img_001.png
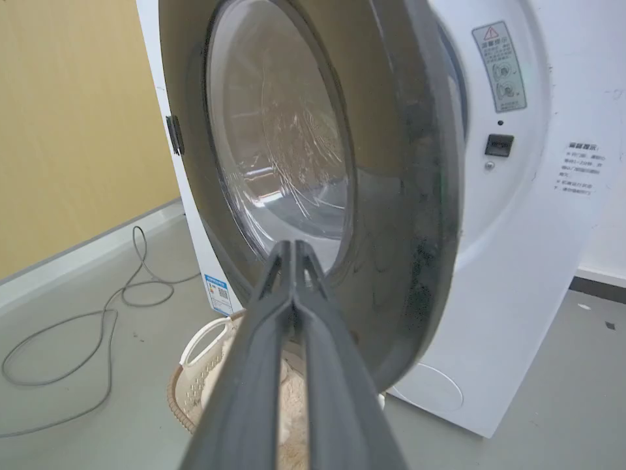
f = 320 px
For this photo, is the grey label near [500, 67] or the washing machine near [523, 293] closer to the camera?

grey label

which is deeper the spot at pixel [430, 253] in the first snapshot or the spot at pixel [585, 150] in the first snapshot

spot at pixel [585, 150] in the first snapshot

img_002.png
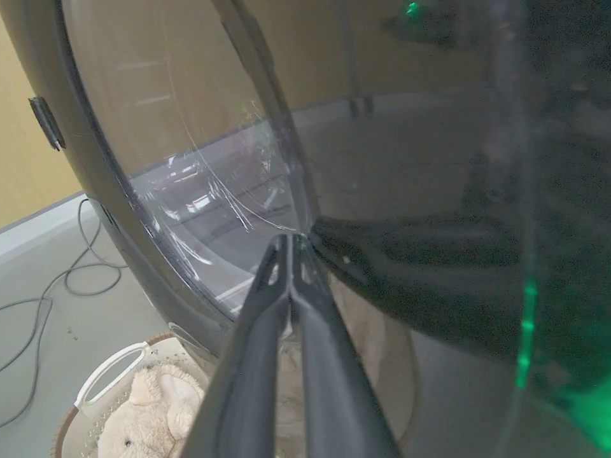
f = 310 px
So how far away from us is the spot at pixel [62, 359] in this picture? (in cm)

61.5

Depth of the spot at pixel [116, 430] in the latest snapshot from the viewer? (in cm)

39.1

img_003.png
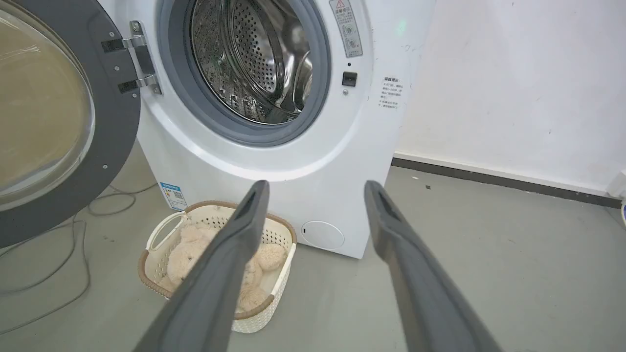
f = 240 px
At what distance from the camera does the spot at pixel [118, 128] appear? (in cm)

46.2

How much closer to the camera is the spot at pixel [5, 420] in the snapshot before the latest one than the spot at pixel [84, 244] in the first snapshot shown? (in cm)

48.2

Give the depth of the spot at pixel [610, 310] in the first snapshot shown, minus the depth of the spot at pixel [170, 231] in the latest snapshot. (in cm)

23.7

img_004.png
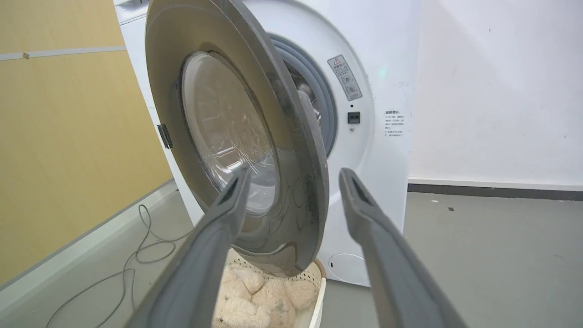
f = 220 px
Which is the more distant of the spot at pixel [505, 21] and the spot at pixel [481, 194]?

spot at pixel [481, 194]

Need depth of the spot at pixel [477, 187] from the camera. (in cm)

86.4

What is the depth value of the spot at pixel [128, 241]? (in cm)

96.0

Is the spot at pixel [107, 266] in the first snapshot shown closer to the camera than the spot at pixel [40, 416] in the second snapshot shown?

no

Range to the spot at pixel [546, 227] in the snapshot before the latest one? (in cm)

80.0

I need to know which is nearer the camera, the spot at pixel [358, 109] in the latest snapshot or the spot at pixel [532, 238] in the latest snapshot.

spot at pixel [358, 109] in the latest snapshot

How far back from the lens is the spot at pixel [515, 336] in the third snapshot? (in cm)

53.4

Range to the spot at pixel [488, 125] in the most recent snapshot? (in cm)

76.5

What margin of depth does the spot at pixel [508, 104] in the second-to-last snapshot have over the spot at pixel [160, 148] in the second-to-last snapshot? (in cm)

18.0

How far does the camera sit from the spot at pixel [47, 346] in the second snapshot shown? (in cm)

63.7

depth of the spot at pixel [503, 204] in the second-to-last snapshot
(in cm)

89.0

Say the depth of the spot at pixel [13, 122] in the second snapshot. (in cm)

76.5

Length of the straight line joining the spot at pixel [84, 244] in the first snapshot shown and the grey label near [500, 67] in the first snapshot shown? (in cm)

118.5

